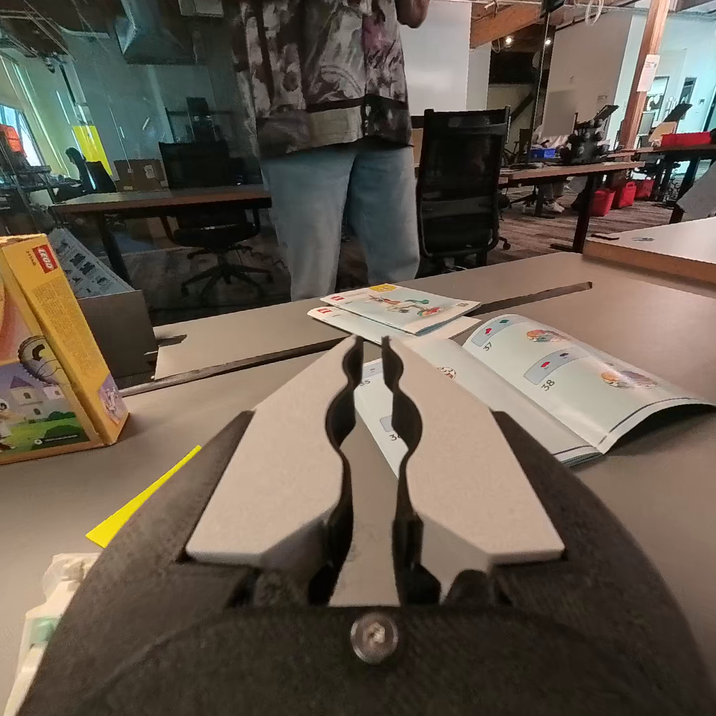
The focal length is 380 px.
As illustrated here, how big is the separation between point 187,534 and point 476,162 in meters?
2.204

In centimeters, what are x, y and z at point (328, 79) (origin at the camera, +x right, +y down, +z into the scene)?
(-5.6, -56.4, 81.6)

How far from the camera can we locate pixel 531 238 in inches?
156.79

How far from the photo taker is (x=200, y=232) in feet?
8.446

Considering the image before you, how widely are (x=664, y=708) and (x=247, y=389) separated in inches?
12.95

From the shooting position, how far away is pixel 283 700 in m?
0.043

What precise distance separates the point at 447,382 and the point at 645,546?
16.0cm

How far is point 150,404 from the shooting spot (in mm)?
333

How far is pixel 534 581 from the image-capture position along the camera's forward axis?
0.057 m

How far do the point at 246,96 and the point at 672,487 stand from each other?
100.7 cm

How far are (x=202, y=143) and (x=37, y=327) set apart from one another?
3.070 meters

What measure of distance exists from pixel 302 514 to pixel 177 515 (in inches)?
0.90

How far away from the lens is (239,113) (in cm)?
526.8

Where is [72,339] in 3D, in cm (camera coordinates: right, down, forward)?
(-18.8, -1.0, 26.4)

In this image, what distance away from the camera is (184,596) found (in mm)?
57

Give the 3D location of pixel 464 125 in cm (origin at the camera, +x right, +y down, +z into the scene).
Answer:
(50.5, -106.9, 180.4)

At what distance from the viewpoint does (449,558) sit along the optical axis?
6.6 cm

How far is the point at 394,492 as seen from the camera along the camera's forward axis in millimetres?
221
